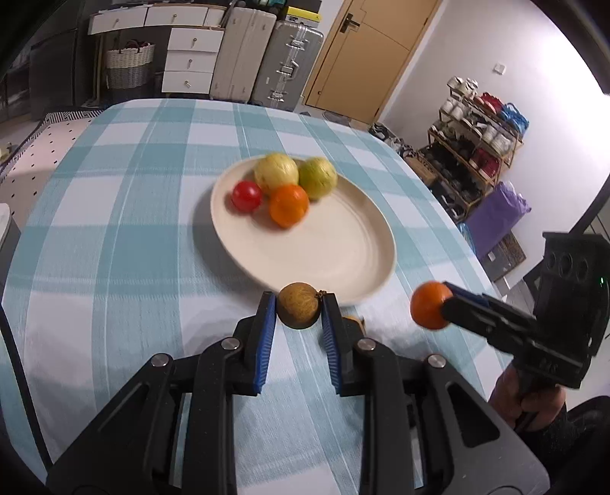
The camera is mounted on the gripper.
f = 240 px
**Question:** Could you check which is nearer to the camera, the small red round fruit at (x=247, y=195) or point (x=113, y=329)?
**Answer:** point (x=113, y=329)

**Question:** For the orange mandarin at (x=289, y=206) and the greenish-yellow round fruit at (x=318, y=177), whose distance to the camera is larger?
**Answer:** greenish-yellow round fruit

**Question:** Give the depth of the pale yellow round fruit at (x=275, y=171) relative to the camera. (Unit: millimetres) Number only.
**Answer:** 234

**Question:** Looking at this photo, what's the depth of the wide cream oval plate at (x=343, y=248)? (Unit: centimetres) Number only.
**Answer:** 26

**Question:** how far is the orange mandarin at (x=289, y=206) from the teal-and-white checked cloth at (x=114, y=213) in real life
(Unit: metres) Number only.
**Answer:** 0.18

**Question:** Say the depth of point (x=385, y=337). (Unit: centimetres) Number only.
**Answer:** 20

